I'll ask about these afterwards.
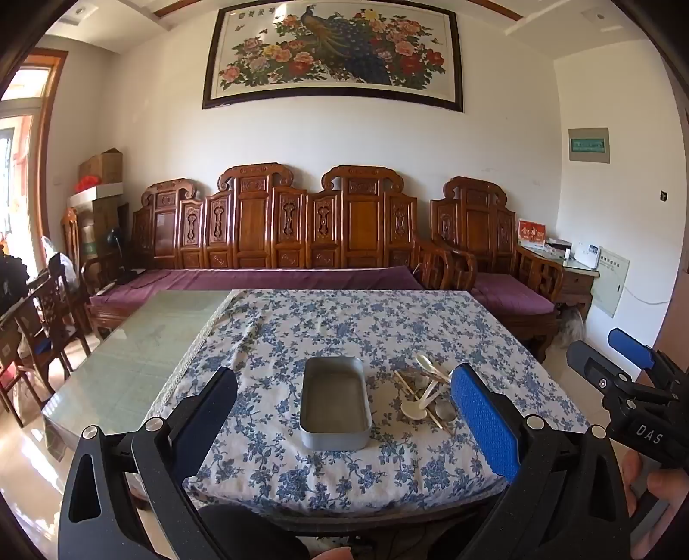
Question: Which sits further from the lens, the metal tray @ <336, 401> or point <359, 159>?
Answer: Probably point <359, 159>.

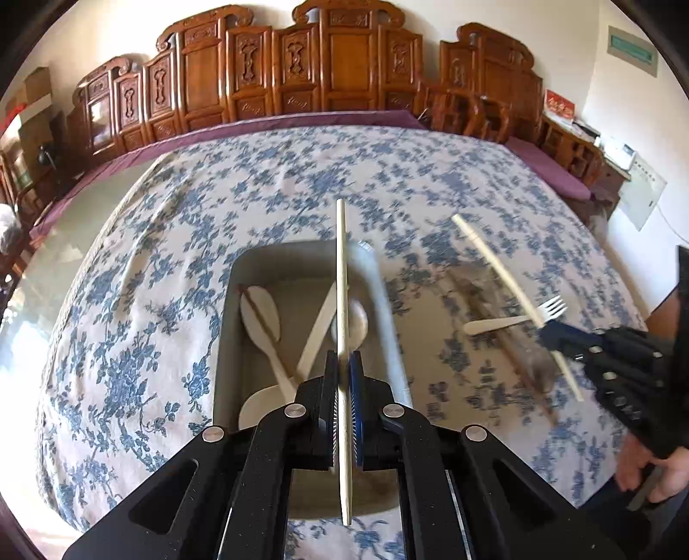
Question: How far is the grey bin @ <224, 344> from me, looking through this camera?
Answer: 0.17 m from the camera.

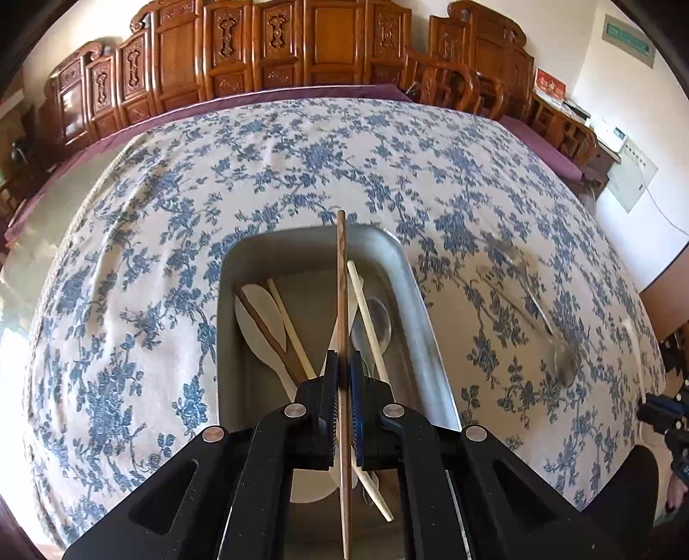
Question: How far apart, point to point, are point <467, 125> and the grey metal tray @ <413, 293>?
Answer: 0.57 m

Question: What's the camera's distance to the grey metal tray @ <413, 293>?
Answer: It's about 0.16 m away.

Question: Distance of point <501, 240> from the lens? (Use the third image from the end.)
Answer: Approximately 1.65 m.

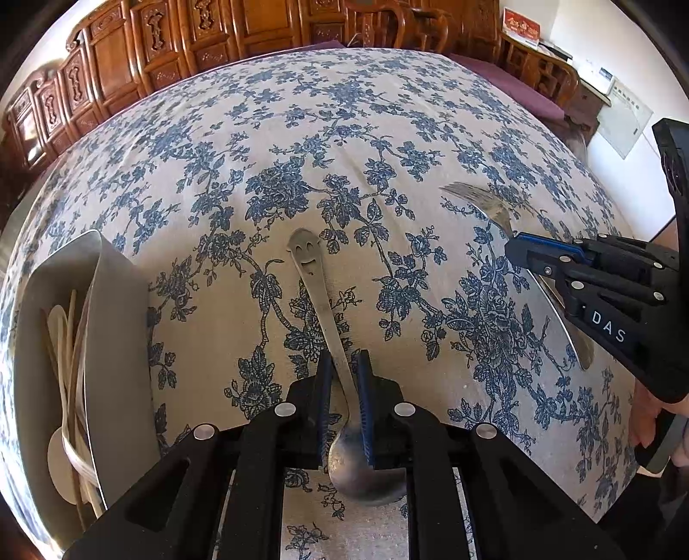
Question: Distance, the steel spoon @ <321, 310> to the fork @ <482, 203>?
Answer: Just about 0.13 m.

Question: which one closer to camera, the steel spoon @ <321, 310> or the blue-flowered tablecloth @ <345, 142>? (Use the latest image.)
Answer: The steel spoon is closer.

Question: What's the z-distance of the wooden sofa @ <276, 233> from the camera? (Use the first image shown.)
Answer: Its depth is about 1.61 m.

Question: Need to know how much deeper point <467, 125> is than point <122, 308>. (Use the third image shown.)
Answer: Close to 0.30 m.

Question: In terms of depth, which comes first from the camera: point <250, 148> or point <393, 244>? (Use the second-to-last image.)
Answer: Point <393, 244> is the nearer one.

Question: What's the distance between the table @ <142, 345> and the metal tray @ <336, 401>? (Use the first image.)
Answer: Just about 0.61 m.

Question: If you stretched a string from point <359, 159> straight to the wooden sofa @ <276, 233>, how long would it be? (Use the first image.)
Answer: 0.72 m or so.

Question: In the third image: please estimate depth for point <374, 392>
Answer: That's 0.09 m.

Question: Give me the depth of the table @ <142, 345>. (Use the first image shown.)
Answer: Roughly 0.62 m.

